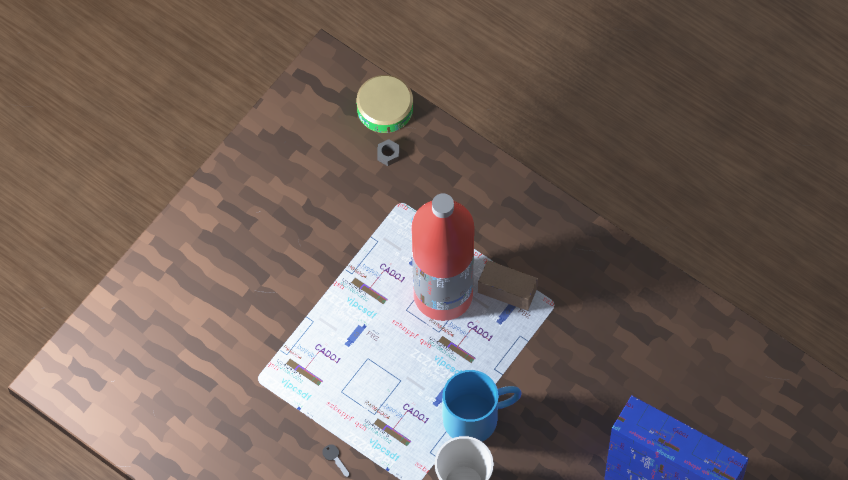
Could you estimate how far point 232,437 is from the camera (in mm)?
4133

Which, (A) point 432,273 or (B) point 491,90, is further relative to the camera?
(B) point 491,90

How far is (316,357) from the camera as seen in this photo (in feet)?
13.72

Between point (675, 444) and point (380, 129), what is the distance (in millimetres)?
734

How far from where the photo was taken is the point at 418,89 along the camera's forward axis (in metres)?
5.26

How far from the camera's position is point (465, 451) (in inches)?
160.22

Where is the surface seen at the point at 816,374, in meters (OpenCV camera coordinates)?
(0.570, 0.195, 4.167)

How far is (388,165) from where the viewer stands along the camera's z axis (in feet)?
14.14

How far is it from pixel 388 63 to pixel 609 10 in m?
0.42

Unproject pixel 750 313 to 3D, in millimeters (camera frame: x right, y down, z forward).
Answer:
(577, 130, 5068)

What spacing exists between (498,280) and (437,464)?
31.4cm

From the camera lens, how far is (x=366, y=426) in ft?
13.58

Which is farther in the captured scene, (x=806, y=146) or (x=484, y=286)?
(x=806, y=146)

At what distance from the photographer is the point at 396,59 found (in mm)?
5283

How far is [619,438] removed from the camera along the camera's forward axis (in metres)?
3.93

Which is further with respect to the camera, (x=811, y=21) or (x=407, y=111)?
(x=811, y=21)

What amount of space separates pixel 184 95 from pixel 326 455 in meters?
1.31
